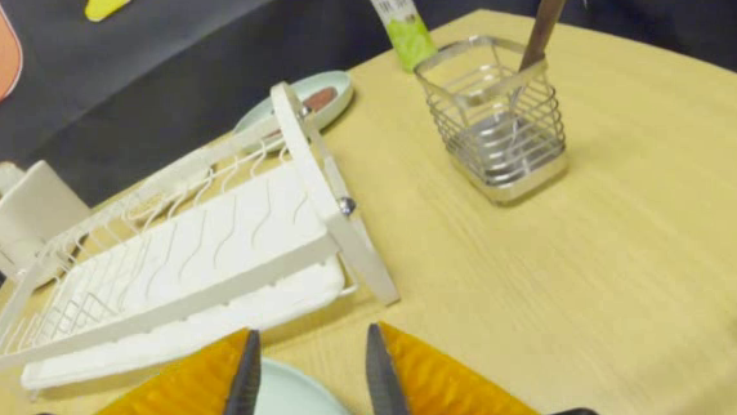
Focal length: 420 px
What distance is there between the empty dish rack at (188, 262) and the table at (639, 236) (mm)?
396 mm
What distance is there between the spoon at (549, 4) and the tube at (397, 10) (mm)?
355 mm
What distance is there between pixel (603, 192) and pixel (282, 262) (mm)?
221 mm
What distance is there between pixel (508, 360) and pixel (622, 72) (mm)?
360 mm
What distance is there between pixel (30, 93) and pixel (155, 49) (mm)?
323 mm
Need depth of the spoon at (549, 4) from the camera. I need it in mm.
199 mm
